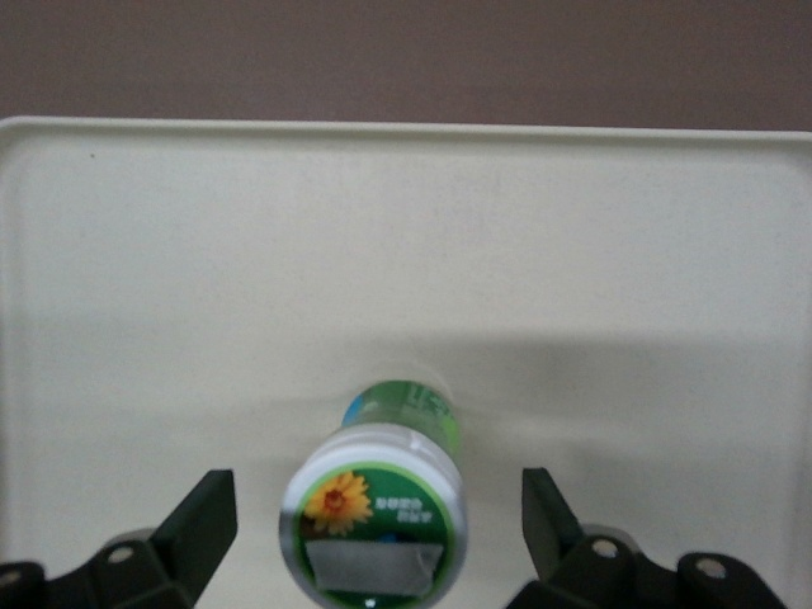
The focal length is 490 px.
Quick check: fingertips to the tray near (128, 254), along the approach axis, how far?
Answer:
about 7.5 cm
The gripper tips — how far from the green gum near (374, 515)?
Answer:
about 1.9 cm
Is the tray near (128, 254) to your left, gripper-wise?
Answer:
yes
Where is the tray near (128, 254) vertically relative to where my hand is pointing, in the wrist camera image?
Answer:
6.7 cm up
